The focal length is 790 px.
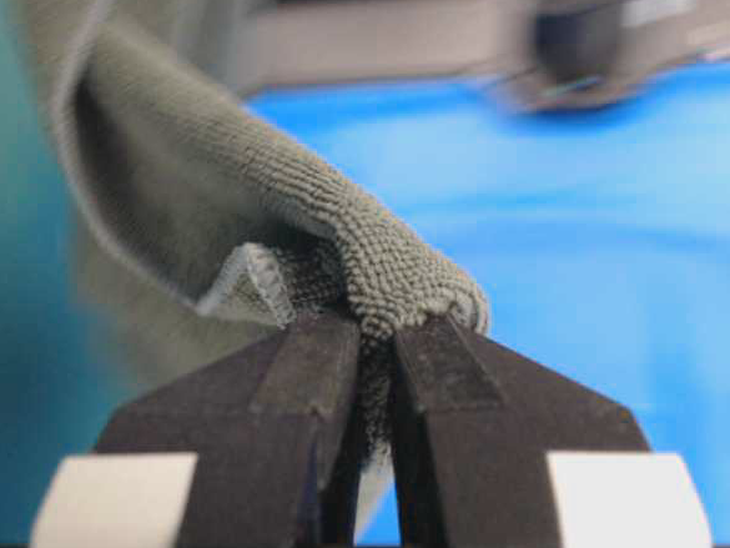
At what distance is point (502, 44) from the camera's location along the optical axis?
78.1cm

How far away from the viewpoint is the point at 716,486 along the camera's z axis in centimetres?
53.1

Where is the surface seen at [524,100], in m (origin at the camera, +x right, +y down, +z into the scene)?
(0.151, -0.164, 0.751)

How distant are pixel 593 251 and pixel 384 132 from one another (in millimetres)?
234

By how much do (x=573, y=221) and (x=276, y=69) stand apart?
14.15 inches

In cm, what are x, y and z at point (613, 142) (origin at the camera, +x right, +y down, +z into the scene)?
(22.3, -11.8, 71.4)

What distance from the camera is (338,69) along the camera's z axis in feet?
2.693

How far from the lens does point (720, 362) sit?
0.579 meters

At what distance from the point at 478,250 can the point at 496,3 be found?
0.307 meters

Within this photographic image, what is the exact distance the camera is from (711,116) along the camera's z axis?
0.711 m

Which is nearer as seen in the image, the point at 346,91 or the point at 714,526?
the point at 714,526

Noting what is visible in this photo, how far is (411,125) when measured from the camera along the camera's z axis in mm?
767

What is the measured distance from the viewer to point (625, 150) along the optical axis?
0.708 metres

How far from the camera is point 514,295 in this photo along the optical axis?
644 mm

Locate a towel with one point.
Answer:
[227, 196]

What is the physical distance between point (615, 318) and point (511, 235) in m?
0.116

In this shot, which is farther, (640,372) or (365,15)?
(365,15)
